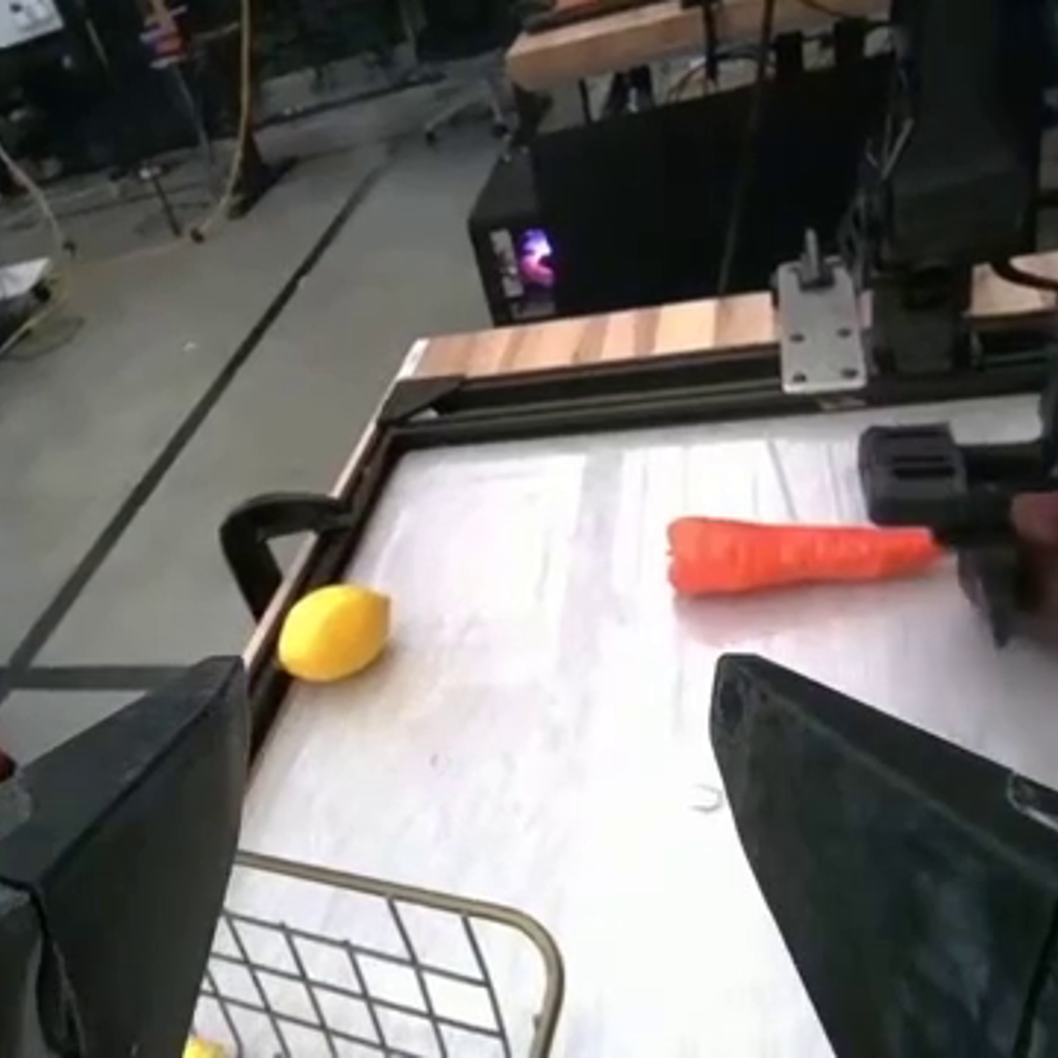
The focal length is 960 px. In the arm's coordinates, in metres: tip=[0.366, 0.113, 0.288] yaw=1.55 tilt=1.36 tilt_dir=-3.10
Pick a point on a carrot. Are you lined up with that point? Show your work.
Carrot: at (730, 556)
Spot straight below the gripper: below the image
Error right in the image ~ 0.103 m
Error up in the image ~ 0.334 m
Image right, in the arm's axes = (cos(yaw), sin(yaw)) = (cos(1.55), sin(1.55)) = (0.021, 1.000)
Image up, in the arm's axes = (-sin(yaw), cos(yaw)) = (-1.000, 0.021)
Move = error right * image right + error up * image up = 0.103 * (0.021, 1.000) + 0.334 * (-1.000, 0.021) = (-0.332, 0.110) m
Goal = tip + move = (0.366, 0.113) + (-0.332, 0.110) = (0.034, 0.223) m
Distance to move = sqrt((-0.332)**2 + 0.110**2) = 0.350 m
Lined up (within 0.02 m)? 0.350 >= 0.02, so no
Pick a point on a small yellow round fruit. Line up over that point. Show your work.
Small yellow round fruit: at (333, 636)
Spot straight below the gripper: below the image
Error right in the image ~ -0.116 m
Error up in the image ~ 0.340 m
Image right, in the arm's axes = (cos(yaw), sin(yaw)) = (cos(1.55), sin(1.55)) = (0.021, 1.000)
Image up, in the arm's axes = (-sin(yaw), cos(yaw)) = (-1.000, 0.021)
Move = error right * image right + error up * image up = -0.116 * (0.021, 1.000) + 0.340 * (-1.000, 0.021) = (-0.342, -0.109) m
Goal = tip + move = (0.366, 0.113) + (-0.342, -0.109) = (0.024, 0.004) m
Distance to move = sqrt((-0.342)**2 + (-0.109)**2) = 0.359 m
Lined up already (within 0.02 m)? 0.359 >= 0.02, so no
